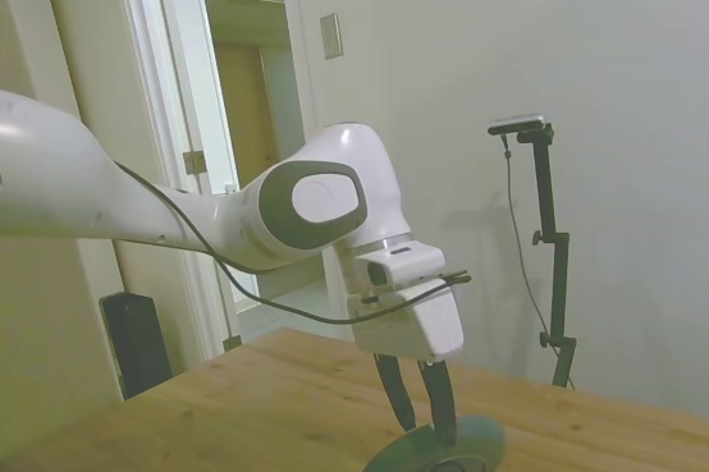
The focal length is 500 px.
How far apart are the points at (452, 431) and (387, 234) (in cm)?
21.3
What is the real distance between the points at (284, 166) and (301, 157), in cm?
2.9
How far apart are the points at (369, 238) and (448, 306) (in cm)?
10.7
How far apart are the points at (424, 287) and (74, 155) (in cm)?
30.8
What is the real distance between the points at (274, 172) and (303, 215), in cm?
5.0
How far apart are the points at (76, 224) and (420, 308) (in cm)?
29.7
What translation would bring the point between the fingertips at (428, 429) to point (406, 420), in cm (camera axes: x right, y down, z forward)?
-2.1, 0.0, 3.5
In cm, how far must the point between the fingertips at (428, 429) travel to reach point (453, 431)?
4.8
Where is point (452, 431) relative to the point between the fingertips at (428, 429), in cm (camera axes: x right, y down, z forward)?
1.9, -1.1, -4.3
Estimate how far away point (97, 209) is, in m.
0.41
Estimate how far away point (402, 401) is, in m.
0.60
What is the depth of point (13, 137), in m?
0.34
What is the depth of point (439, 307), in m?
0.47
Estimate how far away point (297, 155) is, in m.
0.49
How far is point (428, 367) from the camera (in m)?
0.50
